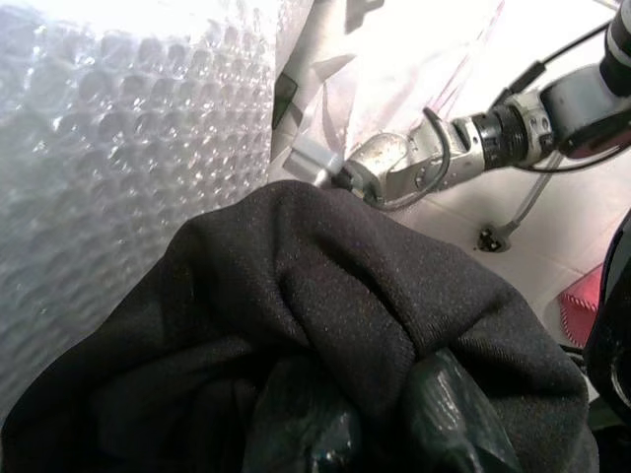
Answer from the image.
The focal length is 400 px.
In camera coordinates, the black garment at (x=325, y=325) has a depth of 6 cm.
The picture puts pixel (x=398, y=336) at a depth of 6 cm.
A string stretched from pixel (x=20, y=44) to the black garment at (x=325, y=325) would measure 8 cm.
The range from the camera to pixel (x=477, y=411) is 6 cm.
